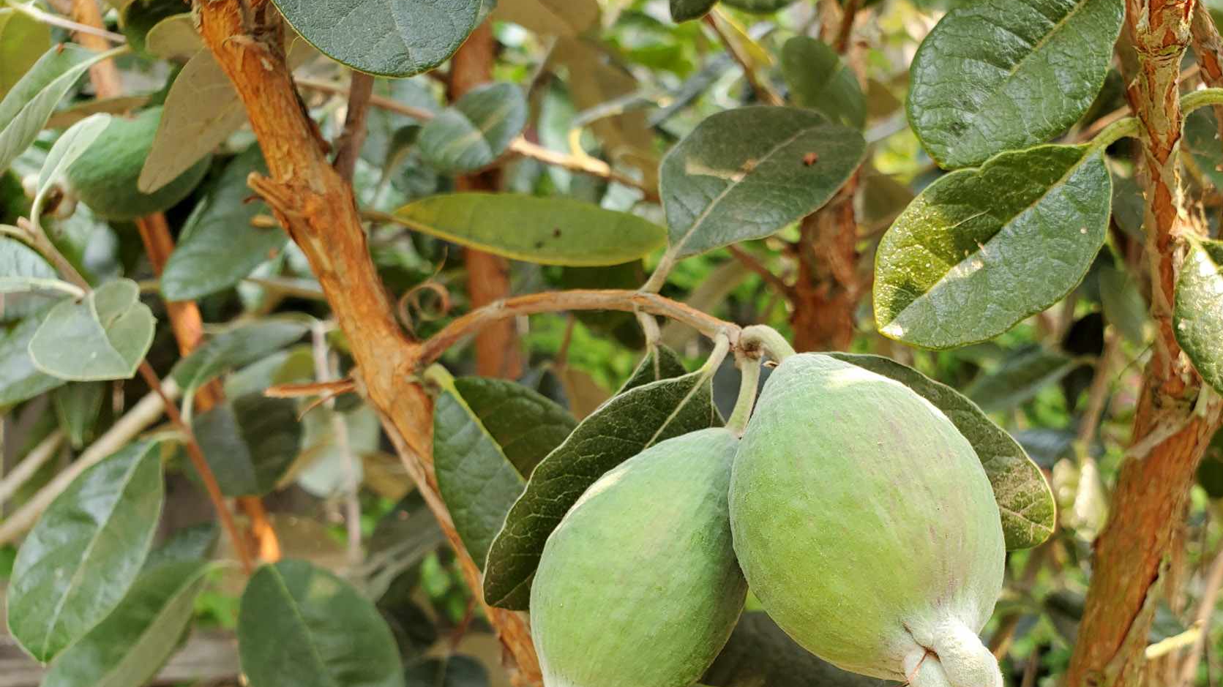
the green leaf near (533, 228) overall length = 2.3 in
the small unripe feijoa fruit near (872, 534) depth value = 9.3 in
